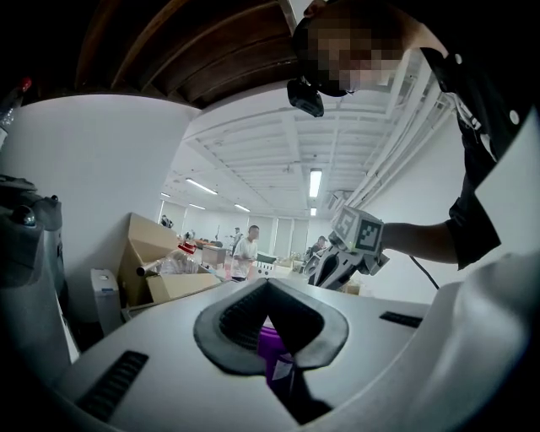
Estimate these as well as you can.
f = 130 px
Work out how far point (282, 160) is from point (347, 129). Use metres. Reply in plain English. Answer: Estimated: 1.24 meters.
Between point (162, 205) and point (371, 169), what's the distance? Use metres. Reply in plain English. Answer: ~6.59 meters
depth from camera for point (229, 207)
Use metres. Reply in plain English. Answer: Maybe 4.87 meters.
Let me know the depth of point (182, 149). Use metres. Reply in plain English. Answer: That's 2.12 meters.
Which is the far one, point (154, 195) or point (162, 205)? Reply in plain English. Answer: Point (162, 205), it's more distant.
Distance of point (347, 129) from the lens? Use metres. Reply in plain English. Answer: 1.31 meters, roughly.
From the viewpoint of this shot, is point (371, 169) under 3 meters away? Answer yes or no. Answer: yes
